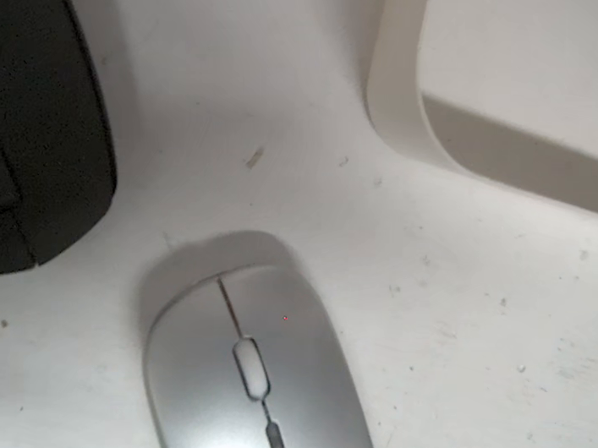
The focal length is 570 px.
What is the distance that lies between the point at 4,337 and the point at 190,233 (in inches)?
2.22

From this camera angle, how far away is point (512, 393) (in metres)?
0.218

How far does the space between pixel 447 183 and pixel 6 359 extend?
148 mm

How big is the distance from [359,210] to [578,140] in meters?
0.095

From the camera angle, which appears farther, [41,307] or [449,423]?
[449,423]

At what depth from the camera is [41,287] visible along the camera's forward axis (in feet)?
0.515

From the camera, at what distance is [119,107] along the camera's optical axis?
16.1 cm

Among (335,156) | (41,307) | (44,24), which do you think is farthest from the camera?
(335,156)

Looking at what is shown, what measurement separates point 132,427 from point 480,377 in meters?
0.122

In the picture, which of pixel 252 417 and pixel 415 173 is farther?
pixel 415 173

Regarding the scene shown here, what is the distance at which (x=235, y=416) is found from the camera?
156 millimetres

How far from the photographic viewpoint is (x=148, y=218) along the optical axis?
0.166 meters

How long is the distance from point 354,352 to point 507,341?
62mm

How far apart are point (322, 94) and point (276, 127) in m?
0.019

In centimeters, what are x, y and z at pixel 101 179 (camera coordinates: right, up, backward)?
(-5.1, 1.1, -14.4)

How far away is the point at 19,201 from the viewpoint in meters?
0.134

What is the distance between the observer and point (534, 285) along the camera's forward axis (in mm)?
218

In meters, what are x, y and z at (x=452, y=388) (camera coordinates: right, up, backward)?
(0.054, -0.054, -0.208)

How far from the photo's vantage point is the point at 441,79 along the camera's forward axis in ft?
0.644

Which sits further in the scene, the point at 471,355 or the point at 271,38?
the point at 471,355

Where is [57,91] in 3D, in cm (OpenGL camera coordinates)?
(-5.8, 3.0, -13.3)

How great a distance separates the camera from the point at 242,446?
0.514ft

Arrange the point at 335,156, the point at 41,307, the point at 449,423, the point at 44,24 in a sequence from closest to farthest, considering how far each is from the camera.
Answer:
the point at 44,24, the point at 41,307, the point at 335,156, the point at 449,423
